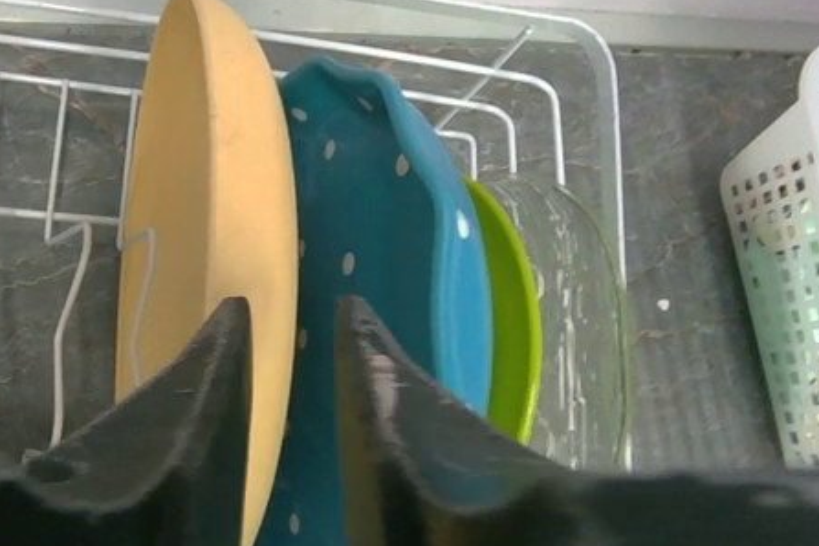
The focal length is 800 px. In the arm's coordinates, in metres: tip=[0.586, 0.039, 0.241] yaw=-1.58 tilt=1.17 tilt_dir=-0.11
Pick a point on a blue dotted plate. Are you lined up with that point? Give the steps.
Blue dotted plate: pixel (382, 213)
Spot straight below the gripper: (180, 388)
Gap right in the image ≈ 0.044 m
Gap up in the image ≈ 0.042 m
Image right, in the arm's axes = (cos(yaw), sin(yaw)) = (cos(-1.58), sin(-1.58)) = (-0.009, -1.000)
Image up, in the arm's axes = (-sin(yaw), cos(yaw)) = (1.000, -0.009)
Move = gap right × image right + gap up × image up = 0.044 × (-0.009, -1.000) + 0.042 × (1.000, -0.009) = (0.042, -0.044) m
Target = tip + move = (0.586, 0.039) + (0.042, -0.044) = (0.628, -0.005) m
Length of the move = √(0.042² + (-0.044)²) = 0.061 m
Lined up (within 0.02 m)? 0.061 ≥ 0.02, so no
